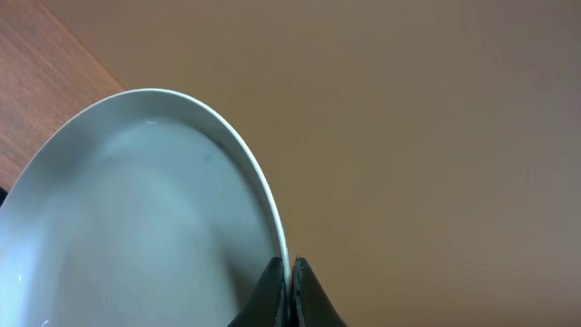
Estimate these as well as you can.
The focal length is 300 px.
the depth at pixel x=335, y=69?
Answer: Roughly 18.1 inches
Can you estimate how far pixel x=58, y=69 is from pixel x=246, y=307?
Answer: Roughly 22.0 inches
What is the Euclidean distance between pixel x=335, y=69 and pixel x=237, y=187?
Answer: Roughly 15.0 inches
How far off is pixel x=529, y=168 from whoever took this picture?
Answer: Roughly 18.1 inches
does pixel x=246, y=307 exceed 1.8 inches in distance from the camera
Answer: Yes
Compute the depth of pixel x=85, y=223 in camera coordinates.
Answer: Roughly 6.1 inches
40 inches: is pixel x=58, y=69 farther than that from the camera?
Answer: No
